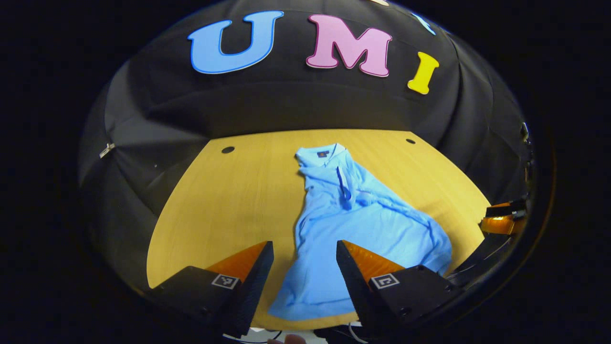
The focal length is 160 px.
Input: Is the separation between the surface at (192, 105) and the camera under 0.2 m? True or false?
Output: false
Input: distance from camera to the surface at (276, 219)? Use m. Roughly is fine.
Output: About 0.30 m.
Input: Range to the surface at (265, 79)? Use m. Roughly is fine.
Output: Somewhere near 0.43 m.
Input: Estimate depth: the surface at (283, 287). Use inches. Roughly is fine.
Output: Depth: 7 in.
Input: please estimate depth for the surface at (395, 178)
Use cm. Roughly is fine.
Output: Somewhere near 40 cm.
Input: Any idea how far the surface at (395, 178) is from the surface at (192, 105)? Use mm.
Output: My estimate is 786 mm.
